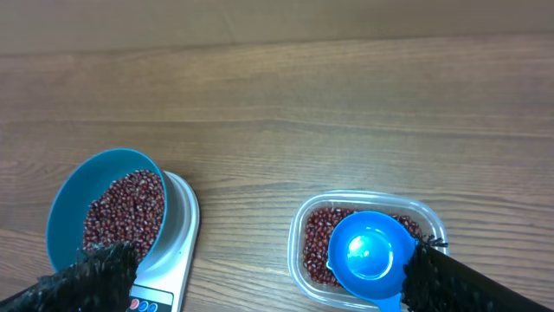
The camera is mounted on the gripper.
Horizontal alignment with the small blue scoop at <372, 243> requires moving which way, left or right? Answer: right
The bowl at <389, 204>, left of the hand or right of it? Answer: right
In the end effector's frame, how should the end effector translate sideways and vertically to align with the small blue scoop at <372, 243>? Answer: right 10.6cm, then down 14.5cm
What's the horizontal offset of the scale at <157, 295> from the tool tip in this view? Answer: left 15.8cm
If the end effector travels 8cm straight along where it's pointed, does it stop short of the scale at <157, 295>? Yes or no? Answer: yes
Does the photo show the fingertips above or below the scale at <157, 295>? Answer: above
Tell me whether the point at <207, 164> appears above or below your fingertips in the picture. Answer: above
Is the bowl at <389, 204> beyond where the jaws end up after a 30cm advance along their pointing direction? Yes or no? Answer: no
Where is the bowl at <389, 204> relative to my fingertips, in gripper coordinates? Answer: right 12.3cm, then down 10.3cm, then forward 18.3cm
